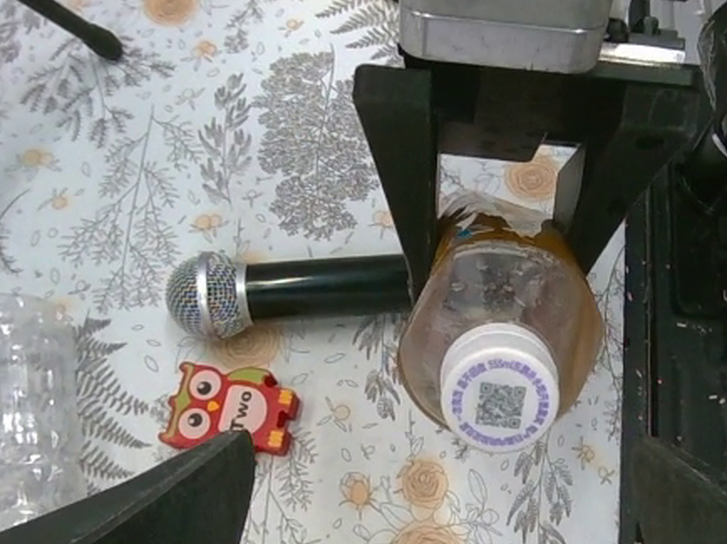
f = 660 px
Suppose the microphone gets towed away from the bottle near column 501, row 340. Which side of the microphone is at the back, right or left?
Right.
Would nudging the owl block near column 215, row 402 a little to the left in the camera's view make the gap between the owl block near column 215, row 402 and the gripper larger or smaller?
Larger.
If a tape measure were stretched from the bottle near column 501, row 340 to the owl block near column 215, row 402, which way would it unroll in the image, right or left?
Left.
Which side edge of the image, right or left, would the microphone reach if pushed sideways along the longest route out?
Right.
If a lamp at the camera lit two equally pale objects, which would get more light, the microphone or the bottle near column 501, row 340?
The bottle.
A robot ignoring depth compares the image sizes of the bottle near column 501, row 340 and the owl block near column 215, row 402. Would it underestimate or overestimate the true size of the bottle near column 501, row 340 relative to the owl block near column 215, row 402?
Overestimate.
